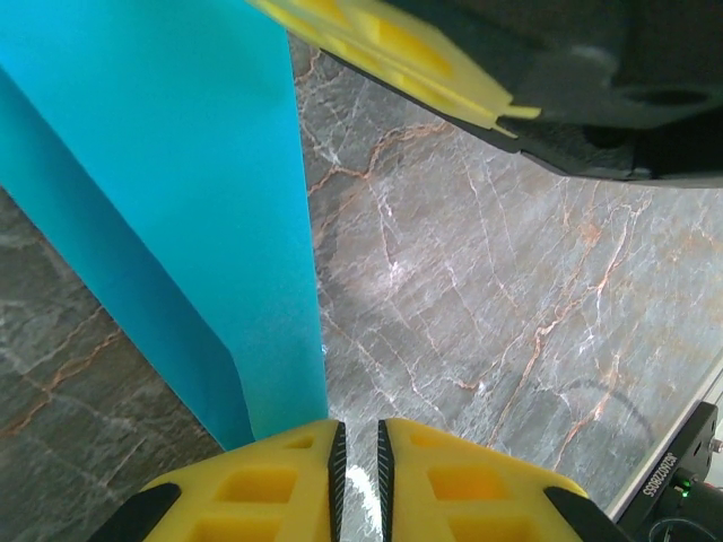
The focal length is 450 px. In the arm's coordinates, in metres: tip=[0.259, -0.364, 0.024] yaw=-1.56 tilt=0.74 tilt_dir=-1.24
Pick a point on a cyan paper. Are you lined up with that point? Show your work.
Cyan paper: at (170, 192)
Going straight down, the gripper lands at: (327, 413)
Offset right in the picture: about -0.030 m
Offset up in the picture: about 0.052 m
Picture right, in the arm's axes = (cos(yaw), sin(yaw)) = (cos(-1.56), sin(-1.56)) = (0.011, -1.000)
Picture up, in the arm's axes = (-sin(yaw), cos(yaw)) = (1.000, 0.011)
Move = offset right * picture right + offset up * picture up = -0.030 * (0.011, -1.000) + 0.052 * (1.000, 0.011) = (0.052, 0.031) m
Target = tip + move = (0.259, -0.364) + (0.052, 0.031) = (0.311, -0.333) m
Length of the move = sqrt(0.052^2 + 0.031^2) = 0.061 m
Lined up (within 0.02 m)? 0.061 >= 0.02, so no
